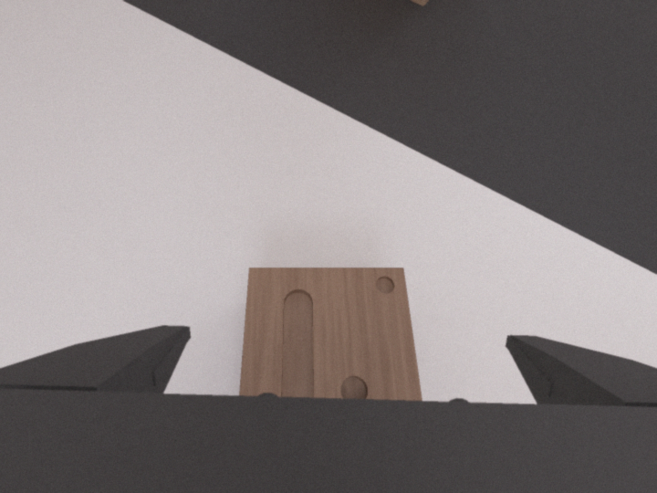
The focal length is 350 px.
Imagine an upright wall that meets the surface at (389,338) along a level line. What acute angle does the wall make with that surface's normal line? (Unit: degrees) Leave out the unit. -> 0
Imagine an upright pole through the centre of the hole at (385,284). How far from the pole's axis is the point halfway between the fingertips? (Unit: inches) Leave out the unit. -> 3.5
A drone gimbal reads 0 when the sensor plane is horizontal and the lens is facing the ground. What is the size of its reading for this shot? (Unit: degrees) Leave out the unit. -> 28
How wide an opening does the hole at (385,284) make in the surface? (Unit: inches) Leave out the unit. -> 0.6
